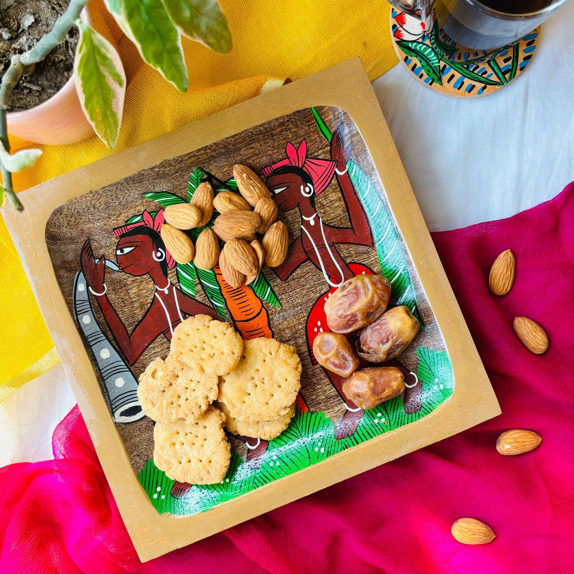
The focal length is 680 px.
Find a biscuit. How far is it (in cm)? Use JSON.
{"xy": [261, 381], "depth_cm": 37.3}
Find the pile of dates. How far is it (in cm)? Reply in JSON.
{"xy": [370, 340], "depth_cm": 36.6}
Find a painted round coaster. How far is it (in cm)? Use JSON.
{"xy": [457, 58], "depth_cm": 37.1}
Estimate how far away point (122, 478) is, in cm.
36.6
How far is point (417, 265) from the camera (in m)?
0.36
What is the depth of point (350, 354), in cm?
36.7
